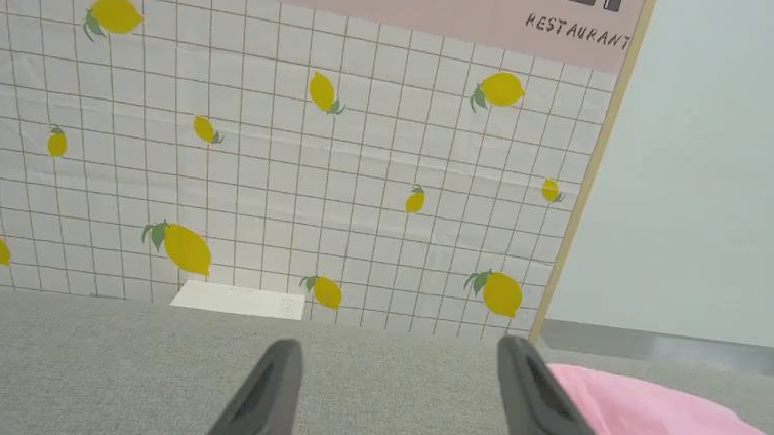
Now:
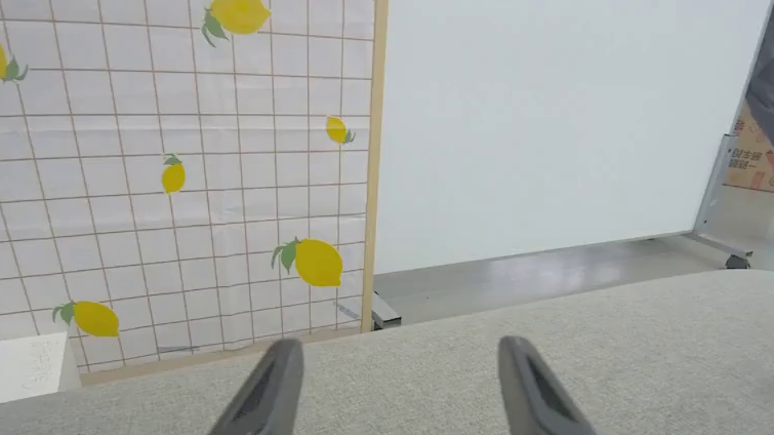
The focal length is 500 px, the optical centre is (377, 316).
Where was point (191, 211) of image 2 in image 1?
[418, 230]
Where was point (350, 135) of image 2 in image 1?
[559, 197]
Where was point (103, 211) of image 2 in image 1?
[359, 216]
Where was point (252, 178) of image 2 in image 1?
[472, 215]
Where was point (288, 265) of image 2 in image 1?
[477, 289]
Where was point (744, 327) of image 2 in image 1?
out of view
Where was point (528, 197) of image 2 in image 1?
[713, 285]
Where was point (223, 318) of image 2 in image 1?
[415, 318]
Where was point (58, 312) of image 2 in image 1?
[305, 280]
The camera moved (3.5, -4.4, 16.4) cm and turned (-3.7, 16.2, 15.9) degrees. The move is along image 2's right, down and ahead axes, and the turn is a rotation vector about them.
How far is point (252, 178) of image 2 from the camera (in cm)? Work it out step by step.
Same point in image 1: (472, 215)
Lens distortion: small
Without the rotation = (472, 215) rotated by (3.7, -16.2, -15.9) degrees = (295, 179)
Shift in x = 295 - 252 = 43 px
Pixels from centre = 295 - 377 = -82 px
Depth = (focal length × move right - pixels from centre × move ahead) / shift = (500 × 3.5 - (-82) × 16.4) / 43 = (1750 - (-1344.8)) / 43 = 3094.8 / 43 = 72.0 cm
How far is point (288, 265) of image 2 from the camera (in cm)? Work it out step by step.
Same point in image 1: (477, 289)
Lens distortion: small
Without the rotation = (477, 289) rotated by (3.7, -16.2, -15.9) degrees = (321, 251)
Shift in x = 321 - 288 = 33 px
Pixels from centre = 321 - 377 = -56 px
Depth = (focal length × move right - pixels from centre × move ahead) / shift = (500 × 3.5 - (-56) × 16.4) / 33 = (1750 - (-918.4)) / 33 = 2668.4 / 33 = 80.9 cm
